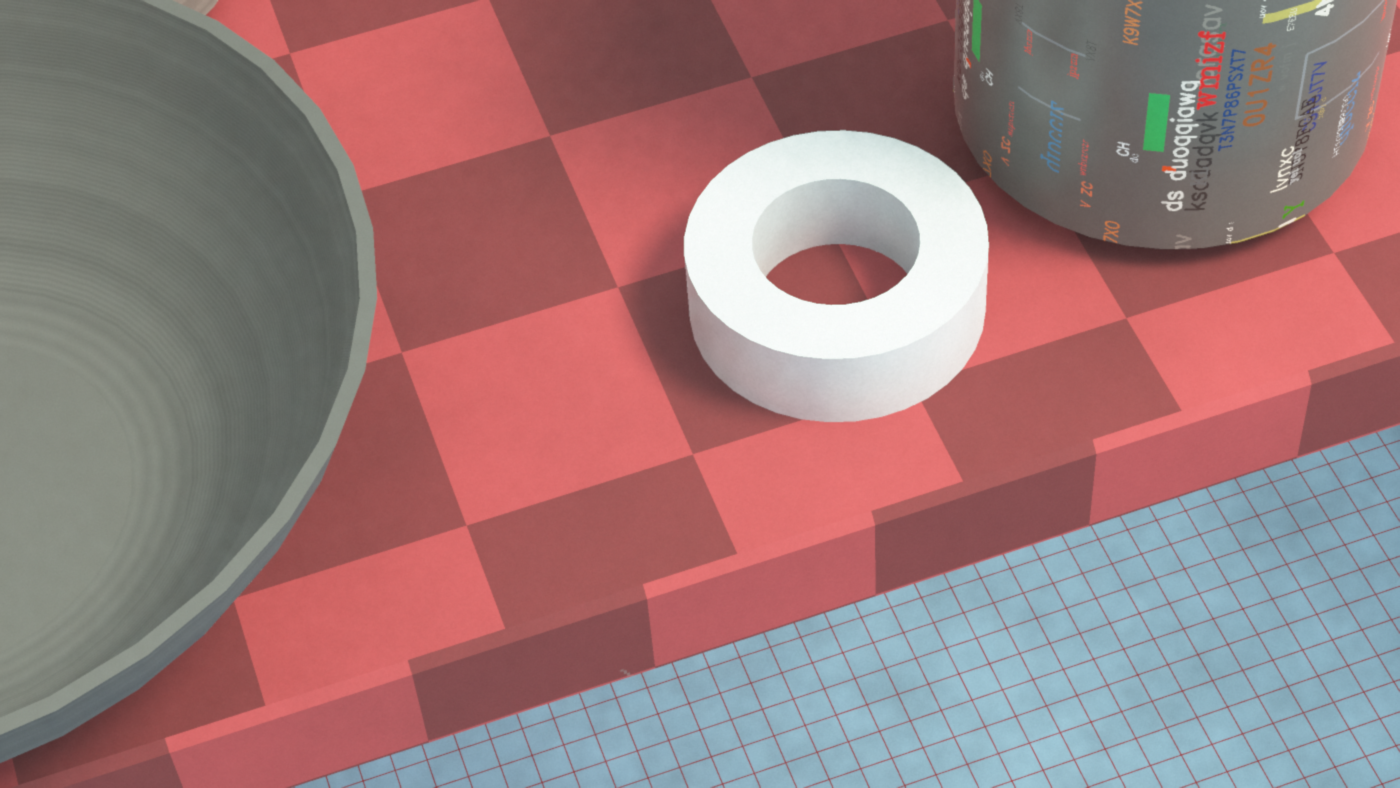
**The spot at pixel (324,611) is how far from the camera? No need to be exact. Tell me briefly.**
Approximately 498 mm.

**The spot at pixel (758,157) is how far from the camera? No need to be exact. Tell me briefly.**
Approximately 536 mm.

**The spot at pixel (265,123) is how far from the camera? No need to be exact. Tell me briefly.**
Approximately 510 mm.

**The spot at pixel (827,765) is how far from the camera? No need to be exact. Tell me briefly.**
Approximately 1561 mm.

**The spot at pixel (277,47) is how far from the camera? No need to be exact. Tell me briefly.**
Approximately 589 mm.

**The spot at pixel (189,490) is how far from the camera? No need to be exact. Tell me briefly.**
Approximately 509 mm.

